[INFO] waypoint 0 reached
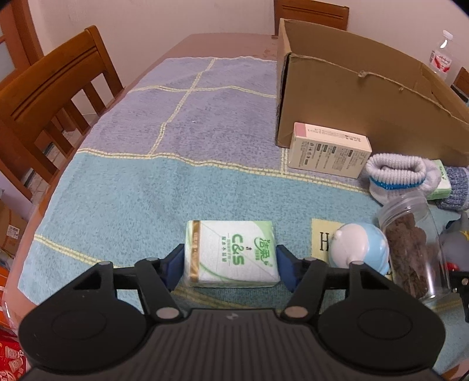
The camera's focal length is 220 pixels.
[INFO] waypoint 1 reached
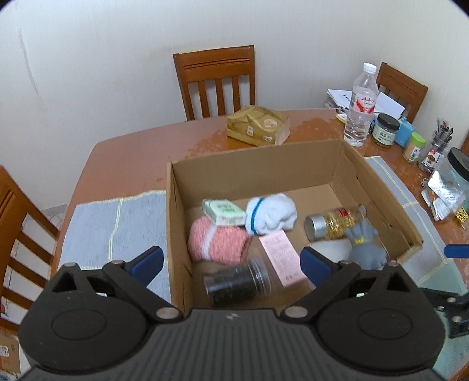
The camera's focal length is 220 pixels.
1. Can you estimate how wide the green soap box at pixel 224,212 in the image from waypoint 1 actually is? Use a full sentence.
The span of the green soap box at pixel 224,212 in the image from waypoint 1 from edge to edge is 64 millimeters.
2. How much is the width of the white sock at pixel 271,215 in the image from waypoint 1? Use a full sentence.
The estimated width of the white sock at pixel 271,215 in the image from waypoint 1 is 77 millimeters.
